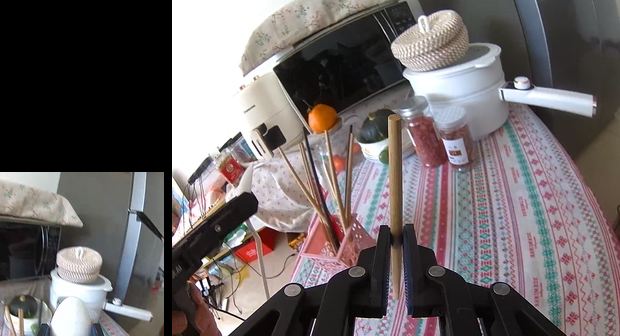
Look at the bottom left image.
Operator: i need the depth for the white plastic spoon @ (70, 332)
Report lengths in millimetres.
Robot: 99
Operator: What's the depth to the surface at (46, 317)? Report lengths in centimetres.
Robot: 43.9
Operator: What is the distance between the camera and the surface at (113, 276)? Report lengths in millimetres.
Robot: 730
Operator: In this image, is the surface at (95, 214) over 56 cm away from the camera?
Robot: yes
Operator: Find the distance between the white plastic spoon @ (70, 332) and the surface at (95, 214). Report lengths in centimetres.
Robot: 76.3
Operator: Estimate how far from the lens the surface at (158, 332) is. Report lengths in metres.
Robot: 1.102
